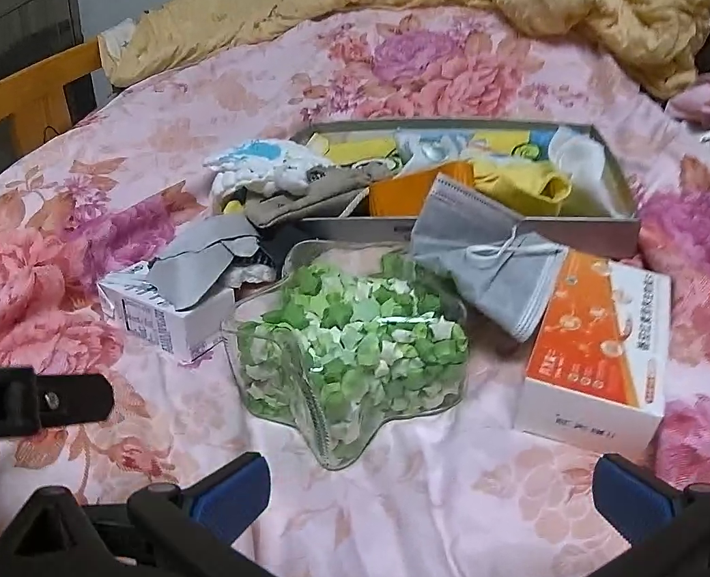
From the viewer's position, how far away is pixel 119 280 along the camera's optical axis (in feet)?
1.205

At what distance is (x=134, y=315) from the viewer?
0.351 m

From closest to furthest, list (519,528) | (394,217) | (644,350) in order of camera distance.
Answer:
(519,528)
(644,350)
(394,217)

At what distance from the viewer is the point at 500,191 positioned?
0.372 meters

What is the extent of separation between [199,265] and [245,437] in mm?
126

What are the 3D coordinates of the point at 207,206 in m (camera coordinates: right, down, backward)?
(-0.152, -0.085, -0.501)

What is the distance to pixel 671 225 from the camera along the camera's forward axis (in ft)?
1.235

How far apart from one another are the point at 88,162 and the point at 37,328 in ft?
0.694

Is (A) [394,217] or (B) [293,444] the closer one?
(B) [293,444]

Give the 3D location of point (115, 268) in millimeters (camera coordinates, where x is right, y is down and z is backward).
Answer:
(-214, -22, -415)

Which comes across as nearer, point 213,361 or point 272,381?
point 272,381

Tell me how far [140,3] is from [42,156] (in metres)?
1.133

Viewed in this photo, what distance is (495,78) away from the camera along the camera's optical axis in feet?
2.153

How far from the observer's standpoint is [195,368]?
315mm

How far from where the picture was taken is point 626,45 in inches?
23.28

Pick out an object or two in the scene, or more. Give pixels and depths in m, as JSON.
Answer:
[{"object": "grey mask", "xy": [484, 274], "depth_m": 0.284}, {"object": "tray", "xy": [622, 230], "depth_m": 0.344}]

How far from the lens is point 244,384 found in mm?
299

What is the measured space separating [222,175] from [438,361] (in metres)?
0.300
